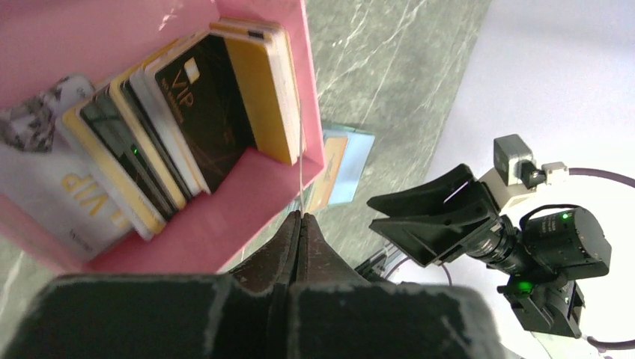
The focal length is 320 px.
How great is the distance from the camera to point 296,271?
0.084m

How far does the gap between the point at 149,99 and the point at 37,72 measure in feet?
0.146

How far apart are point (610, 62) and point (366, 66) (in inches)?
22.49

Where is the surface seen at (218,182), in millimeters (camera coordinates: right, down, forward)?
(-63, 0, 209)

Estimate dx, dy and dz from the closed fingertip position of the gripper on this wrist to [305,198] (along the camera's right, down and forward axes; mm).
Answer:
(-6, 0, 182)

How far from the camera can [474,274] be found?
2.674 feet

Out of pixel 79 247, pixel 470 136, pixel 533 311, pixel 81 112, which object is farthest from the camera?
pixel 470 136

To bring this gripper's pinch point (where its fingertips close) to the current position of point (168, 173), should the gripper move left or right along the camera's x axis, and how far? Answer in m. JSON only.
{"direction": "left", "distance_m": 0.079}

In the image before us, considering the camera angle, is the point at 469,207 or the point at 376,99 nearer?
the point at 469,207

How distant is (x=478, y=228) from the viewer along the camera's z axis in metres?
0.326

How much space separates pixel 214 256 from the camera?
0.619 ft

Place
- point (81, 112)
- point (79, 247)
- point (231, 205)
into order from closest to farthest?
point (81, 112) → point (79, 247) → point (231, 205)

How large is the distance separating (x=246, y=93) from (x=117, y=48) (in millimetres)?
70

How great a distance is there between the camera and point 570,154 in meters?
0.666

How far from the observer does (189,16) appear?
0.611 ft

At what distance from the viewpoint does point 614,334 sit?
66.3cm

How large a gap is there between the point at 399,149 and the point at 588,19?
0.470 metres

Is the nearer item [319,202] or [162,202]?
[162,202]

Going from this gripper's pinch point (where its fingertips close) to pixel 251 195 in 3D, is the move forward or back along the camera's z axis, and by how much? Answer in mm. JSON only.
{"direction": "forward", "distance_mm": 63}

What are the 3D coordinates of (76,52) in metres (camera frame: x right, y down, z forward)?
(-0.112, -0.060, 0.149)

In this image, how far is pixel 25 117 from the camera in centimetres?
13.4

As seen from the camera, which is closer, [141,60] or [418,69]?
[141,60]

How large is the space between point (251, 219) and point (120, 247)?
78 mm

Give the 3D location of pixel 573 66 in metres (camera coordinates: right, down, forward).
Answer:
(0.521, -0.234, 0.646)

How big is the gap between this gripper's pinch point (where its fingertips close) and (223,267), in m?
0.069

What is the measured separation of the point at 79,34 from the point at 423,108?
536mm

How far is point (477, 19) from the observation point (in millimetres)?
640
